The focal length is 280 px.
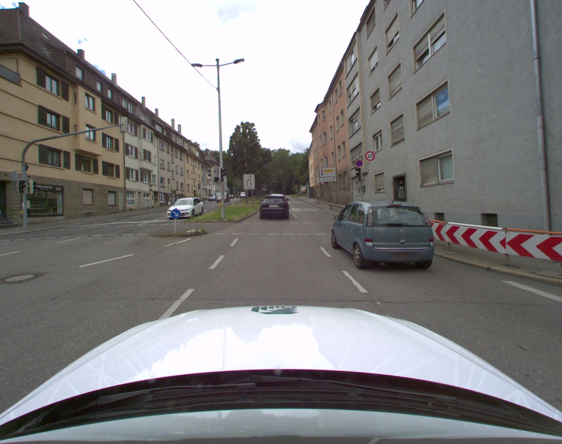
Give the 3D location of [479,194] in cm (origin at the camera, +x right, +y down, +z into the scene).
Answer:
(671, -96, 970)

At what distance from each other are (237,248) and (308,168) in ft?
224

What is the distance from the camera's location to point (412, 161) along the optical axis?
13992 mm

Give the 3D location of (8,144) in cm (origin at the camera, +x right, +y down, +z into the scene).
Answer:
(-1862, -517, 1789)

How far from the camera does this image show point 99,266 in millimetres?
6684

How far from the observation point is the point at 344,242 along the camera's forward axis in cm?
787

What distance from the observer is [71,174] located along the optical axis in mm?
23722

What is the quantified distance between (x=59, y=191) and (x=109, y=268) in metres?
22.2

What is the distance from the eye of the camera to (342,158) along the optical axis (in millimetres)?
27773

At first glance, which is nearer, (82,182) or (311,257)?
(311,257)

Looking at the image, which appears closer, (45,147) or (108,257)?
(108,257)

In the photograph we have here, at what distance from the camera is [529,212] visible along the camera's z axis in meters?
7.89

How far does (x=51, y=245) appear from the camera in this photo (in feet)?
31.9

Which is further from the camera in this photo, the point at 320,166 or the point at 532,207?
the point at 320,166

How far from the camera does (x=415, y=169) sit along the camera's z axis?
1377cm

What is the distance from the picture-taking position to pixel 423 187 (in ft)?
43.2

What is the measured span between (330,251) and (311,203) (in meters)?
26.0

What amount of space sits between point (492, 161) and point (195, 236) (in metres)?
10.7

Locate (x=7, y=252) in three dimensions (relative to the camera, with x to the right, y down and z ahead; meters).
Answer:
(-8.86, 0.97, 8.74)

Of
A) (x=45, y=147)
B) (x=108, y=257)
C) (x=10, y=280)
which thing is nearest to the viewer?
(x=10, y=280)

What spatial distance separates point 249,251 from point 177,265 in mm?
2356

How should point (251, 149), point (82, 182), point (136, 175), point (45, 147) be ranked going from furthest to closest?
point (136, 175) → point (251, 149) → point (82, 182) → point (45, 147)

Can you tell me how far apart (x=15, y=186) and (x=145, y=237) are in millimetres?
15085
